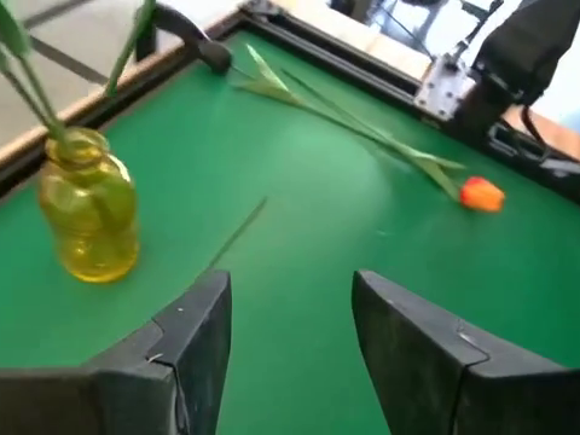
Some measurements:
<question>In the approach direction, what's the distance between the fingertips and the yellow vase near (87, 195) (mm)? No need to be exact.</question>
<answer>The yellow vase near (87, 195): 144 mm.</answer>
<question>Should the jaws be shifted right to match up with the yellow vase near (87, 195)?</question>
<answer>nope</answer>
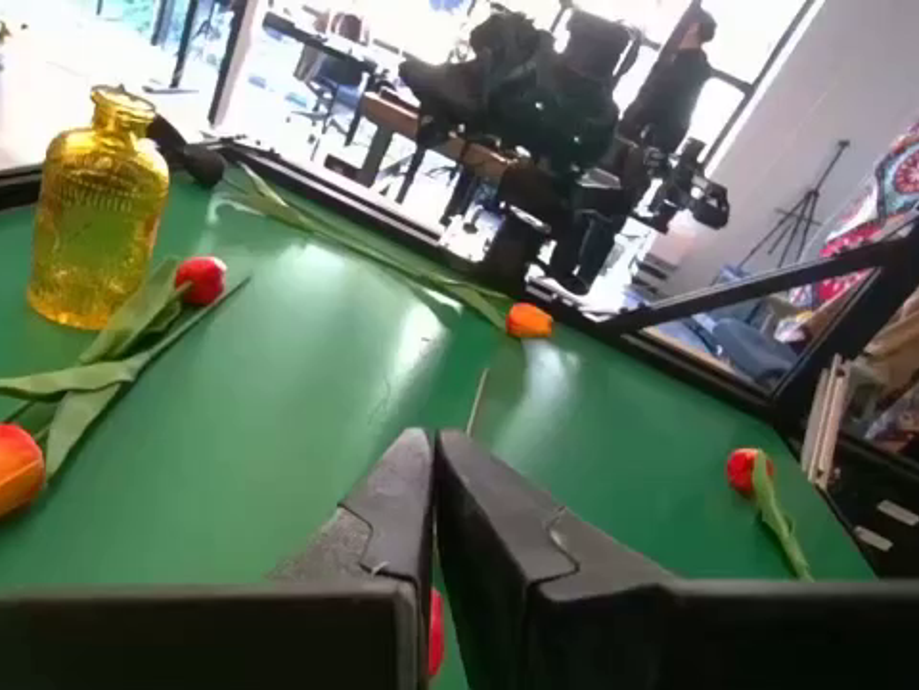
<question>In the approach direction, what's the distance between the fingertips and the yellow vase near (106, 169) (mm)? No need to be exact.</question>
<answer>The yellow vase near (106, 169): 241 mm.</answer>
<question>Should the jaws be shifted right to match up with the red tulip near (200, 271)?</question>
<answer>nope</answer>
